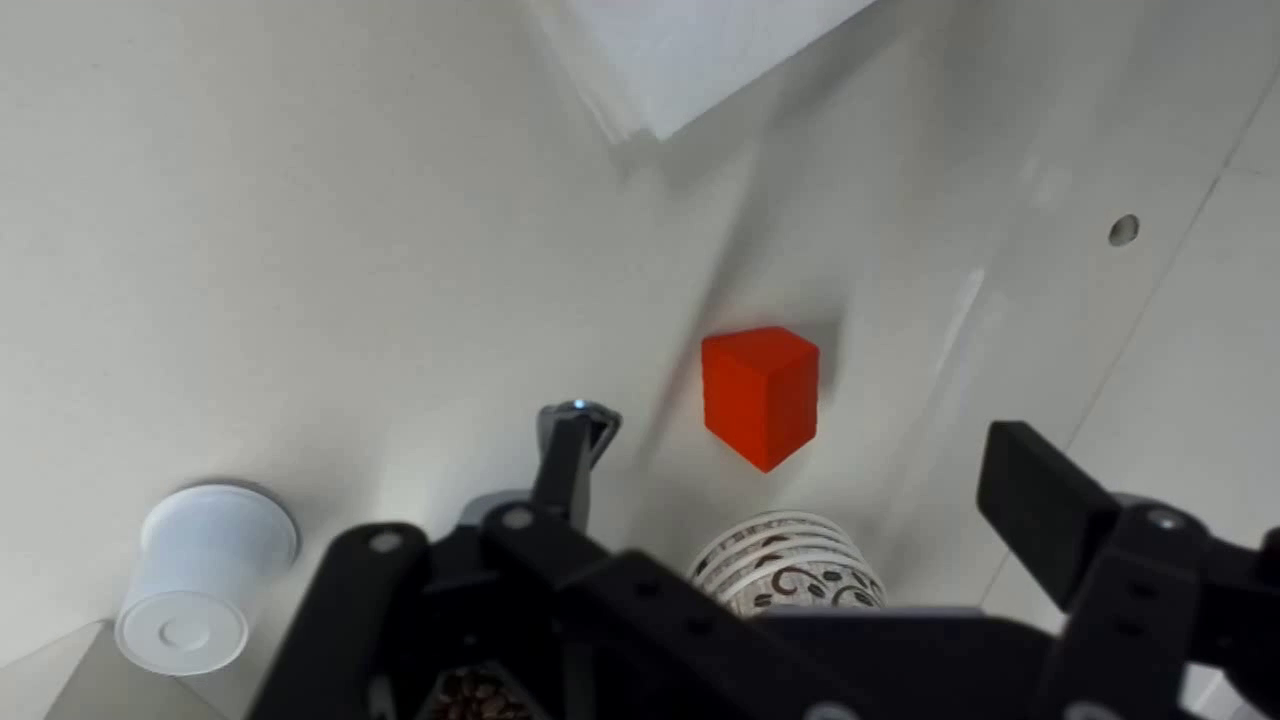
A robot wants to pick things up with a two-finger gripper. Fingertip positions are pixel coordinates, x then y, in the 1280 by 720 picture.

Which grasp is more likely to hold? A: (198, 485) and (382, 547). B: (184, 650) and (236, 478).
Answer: B

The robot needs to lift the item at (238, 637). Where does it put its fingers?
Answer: [[109, 537], [305, 588]]

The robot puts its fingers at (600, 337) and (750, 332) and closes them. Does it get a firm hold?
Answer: No

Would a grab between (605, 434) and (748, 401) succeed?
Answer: No

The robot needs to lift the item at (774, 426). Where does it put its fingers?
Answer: [[686, 396], [826, 369]]

